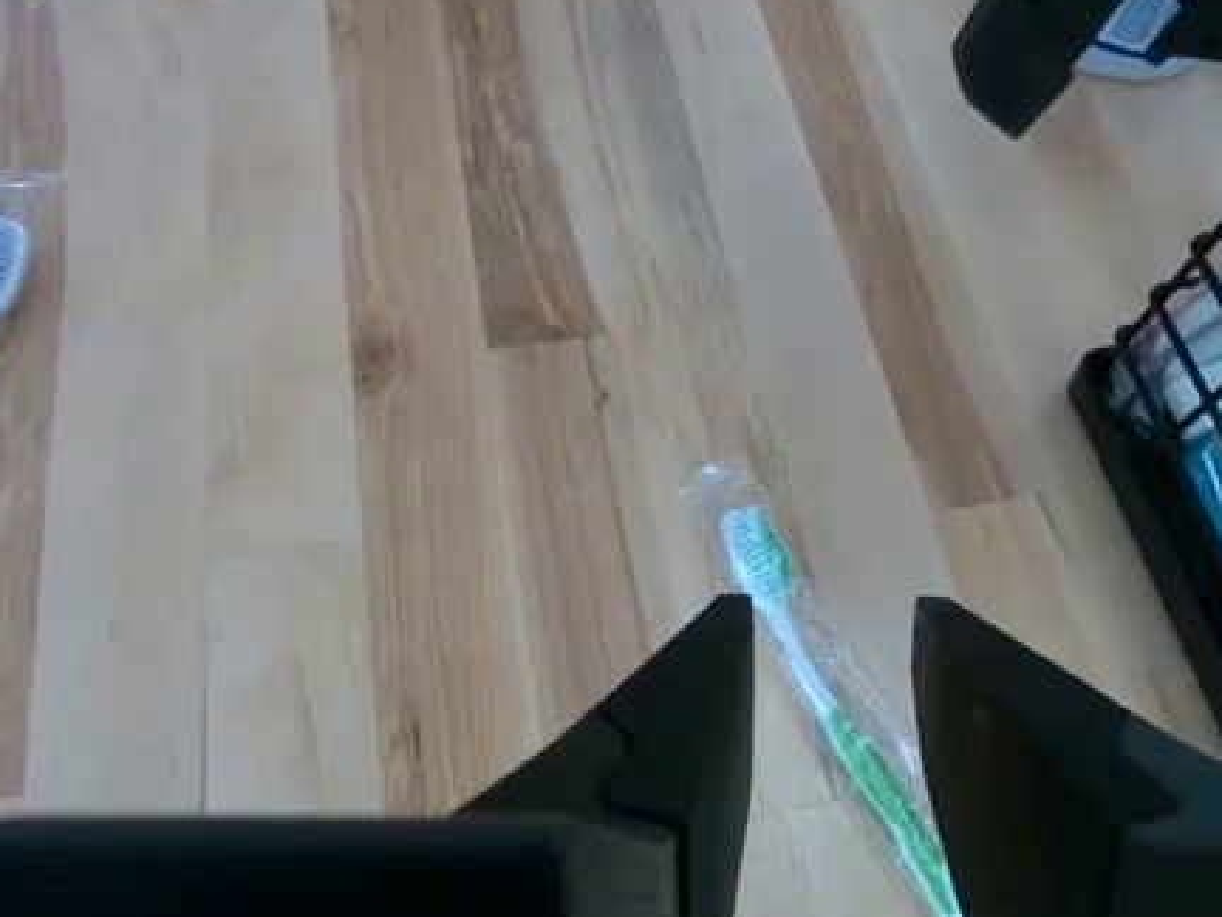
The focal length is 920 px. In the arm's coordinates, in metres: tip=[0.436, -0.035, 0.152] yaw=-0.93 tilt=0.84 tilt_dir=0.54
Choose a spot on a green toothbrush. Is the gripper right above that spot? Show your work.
Green toothbrush: at (818, 700)
Going straight down, the gripper lands at: (723, 813)
Gap right in the image: about 0.028 m
Gap up in the image: about 0.032 m
Image right, in the arm's axes = (cos(yaw), sin(yaw)) = (cos(-0.93), sin(-0.93)) = (0.598, -0.802)
Image up, in the arm's axes = (-sin(yaw), cos(yaw)) = (0.802, 0.598)
Move = gap right * image right + gap up * image up = 0.028 * (0.598, -0.802) + 0.032 * (0.802, 0.598) = (0.042, -0.003) m
New position = tip + move = (0.436, -0.035) + (0.042, -0.003) = (0.478, -0.038) m
Length of the move = sqrt(0.042^2 + (-0.003)^2) = 0.042 m
Lined up (within 0.02 m)? 0.042 >= 0.02, so no
